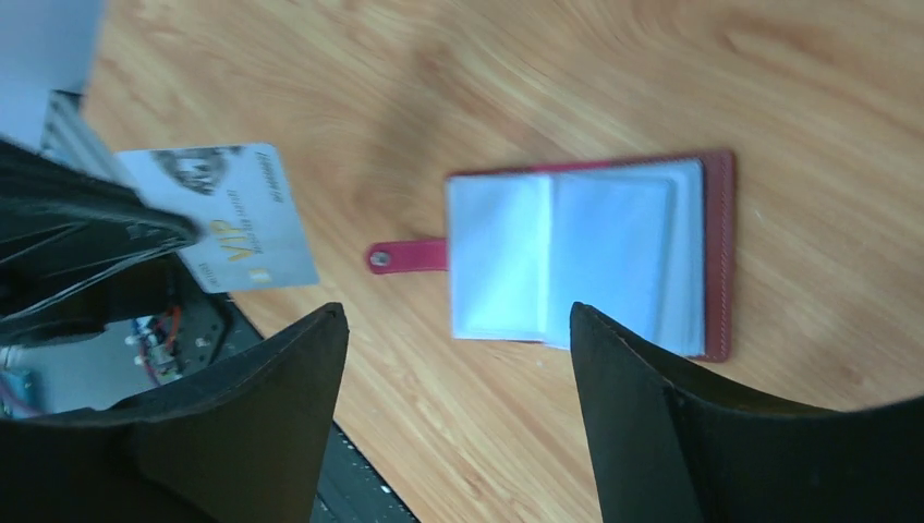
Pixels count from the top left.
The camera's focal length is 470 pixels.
Are you pointing at the pale credit card closely enough that the miss is under 5 centimeters? no
With 3 centimeters more along my pointing direction, would I still be short of the pale credit card? yes
How far does the red cover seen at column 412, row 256 sit to either side of the jaws, in cm? left: 2.4 centimeters
How much more forward travel do the fingers need to be level with the red cover, in cm? 11.5 centimeters
